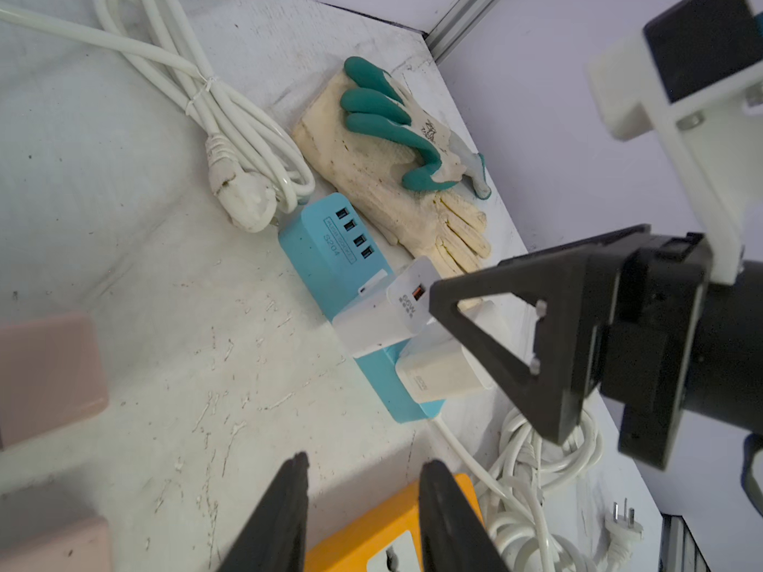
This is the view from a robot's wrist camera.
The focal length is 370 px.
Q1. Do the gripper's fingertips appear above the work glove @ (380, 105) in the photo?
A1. no

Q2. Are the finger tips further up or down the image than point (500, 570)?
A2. up

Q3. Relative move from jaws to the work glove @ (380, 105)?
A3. 9 mm to the right, 63 mm up and 307 mm forward

